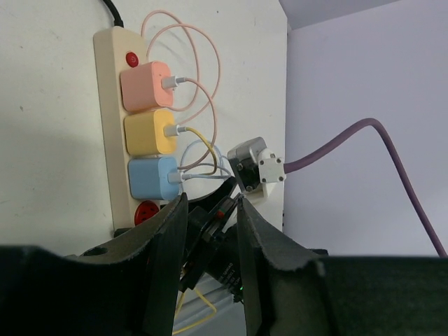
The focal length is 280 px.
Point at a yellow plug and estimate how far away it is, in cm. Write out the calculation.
Location: (147, 139)
Edge pixels: (148, 111), (151, 154)
Apparent span = √((151 - 148)² + (154 - 111)²) = 43 px
True span ≈ 4.2 cm
Depth = focal length · true span / apparent span = 280 · 4.2 / 43 = 27.3 cm
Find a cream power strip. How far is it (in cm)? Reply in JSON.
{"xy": [120, 48], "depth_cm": 28.2}
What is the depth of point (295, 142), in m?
0.89
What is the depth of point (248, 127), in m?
0.61
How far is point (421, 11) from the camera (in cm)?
74.8
